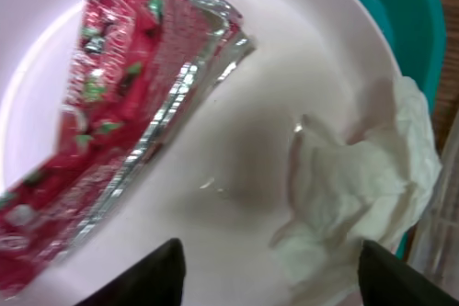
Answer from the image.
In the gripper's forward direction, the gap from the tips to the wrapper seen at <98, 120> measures 0.034 m.
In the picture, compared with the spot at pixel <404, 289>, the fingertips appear higher.
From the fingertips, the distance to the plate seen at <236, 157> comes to 0.050 m.
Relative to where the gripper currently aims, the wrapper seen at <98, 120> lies 0.065 m to the left and 0.033 m up.
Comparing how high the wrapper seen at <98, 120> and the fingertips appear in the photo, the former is higher.
